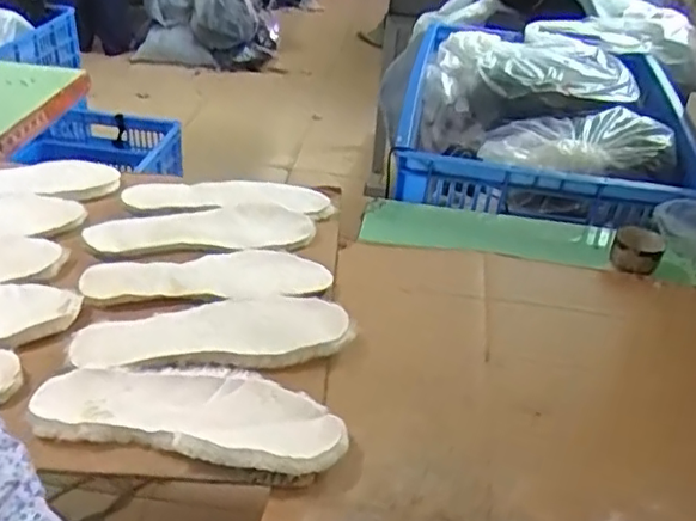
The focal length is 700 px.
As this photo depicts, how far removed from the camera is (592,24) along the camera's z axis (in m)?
1.52

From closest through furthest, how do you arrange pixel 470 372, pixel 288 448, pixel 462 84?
pixel 288 448 → pixel 470 372 → pixel 462 84

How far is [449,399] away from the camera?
69.9cm

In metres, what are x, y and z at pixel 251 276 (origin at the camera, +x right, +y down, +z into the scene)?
(-0.113, 0.019, 0.824)

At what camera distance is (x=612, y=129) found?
3.839 feet

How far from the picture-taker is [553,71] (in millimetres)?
1297

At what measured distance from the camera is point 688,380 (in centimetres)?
78.4

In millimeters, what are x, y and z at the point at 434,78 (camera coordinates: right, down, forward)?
(168, -354, 1362)

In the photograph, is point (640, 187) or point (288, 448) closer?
point (288, 448)

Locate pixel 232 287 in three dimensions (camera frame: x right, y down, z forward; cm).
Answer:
(-13.2, 3.1, 80.6)

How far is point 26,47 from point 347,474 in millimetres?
1787

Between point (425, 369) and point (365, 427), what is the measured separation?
0.10 meters

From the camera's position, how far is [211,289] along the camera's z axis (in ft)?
2.60

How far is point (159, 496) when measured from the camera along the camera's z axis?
143.0cm

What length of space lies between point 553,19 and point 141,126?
110.3 cm

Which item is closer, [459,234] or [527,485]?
[527,485]

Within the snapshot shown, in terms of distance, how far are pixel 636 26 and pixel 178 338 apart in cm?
126.8

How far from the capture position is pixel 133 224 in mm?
899

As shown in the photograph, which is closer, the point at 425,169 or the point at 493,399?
the point at 493,399

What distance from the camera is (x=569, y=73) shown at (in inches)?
49.82

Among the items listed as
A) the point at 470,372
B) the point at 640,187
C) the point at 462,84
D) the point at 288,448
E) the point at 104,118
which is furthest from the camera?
the point at 104,118

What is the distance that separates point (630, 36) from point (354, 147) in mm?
1374

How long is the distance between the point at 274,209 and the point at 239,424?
0.37 meters
